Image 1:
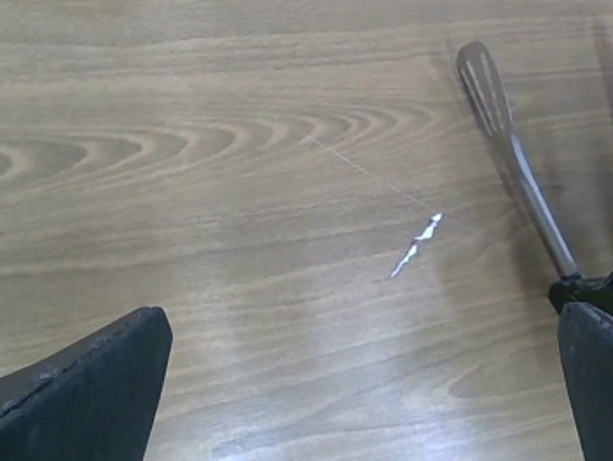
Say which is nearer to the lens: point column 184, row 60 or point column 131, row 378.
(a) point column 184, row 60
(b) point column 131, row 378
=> (b)
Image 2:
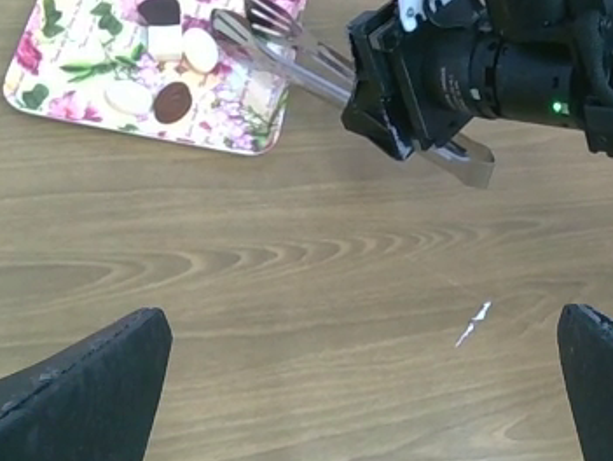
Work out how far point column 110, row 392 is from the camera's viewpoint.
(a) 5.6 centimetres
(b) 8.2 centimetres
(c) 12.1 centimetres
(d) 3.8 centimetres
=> (c)
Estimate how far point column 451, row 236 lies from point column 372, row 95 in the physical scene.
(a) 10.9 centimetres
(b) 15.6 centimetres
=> (b)
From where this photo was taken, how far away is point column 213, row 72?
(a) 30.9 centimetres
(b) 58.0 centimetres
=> (b)
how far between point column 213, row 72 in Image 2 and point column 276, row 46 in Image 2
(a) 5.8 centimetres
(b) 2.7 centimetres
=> (a)
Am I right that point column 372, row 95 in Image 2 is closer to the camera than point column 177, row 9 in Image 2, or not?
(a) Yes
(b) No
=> (a)
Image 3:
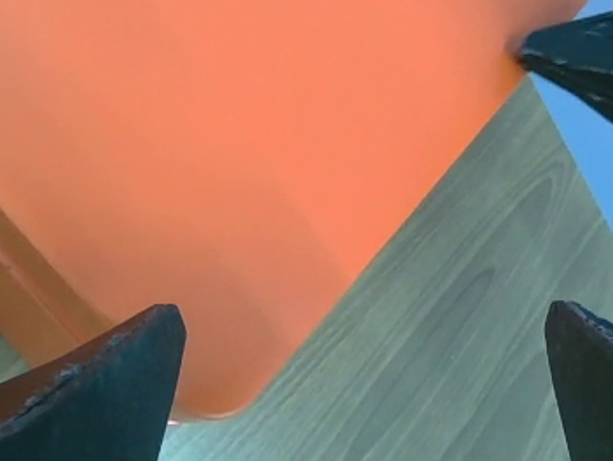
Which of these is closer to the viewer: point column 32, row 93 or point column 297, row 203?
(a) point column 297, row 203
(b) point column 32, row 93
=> (b)
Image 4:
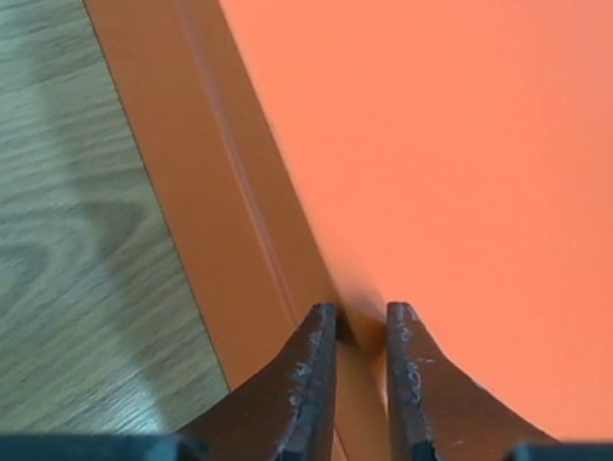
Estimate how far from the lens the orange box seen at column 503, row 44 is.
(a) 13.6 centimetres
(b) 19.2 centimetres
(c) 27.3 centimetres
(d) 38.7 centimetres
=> (b)
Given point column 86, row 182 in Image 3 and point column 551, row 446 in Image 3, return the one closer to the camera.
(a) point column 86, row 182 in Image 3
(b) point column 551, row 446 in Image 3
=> (a)
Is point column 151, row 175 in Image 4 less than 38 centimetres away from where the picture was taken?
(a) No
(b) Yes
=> (b)
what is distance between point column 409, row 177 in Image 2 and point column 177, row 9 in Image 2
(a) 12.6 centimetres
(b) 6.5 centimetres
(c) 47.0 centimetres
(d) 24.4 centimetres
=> (d)
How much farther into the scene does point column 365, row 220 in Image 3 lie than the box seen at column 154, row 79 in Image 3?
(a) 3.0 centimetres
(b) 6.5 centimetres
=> (a)
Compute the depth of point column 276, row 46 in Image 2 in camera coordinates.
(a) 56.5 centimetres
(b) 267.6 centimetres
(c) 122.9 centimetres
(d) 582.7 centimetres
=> (a)
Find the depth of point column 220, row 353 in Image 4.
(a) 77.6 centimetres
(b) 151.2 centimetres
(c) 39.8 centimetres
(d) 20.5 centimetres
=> (d)
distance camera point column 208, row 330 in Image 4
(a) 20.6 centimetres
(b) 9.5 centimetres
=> (a)
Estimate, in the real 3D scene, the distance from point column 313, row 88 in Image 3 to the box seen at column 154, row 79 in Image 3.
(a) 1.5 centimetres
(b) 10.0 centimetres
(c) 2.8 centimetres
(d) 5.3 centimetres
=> (d)
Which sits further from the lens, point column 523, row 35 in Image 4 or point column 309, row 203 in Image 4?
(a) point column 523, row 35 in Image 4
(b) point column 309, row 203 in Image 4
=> (a)
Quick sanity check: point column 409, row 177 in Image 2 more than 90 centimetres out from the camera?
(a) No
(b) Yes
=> (a)
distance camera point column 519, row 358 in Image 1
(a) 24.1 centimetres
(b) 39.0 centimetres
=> (b)
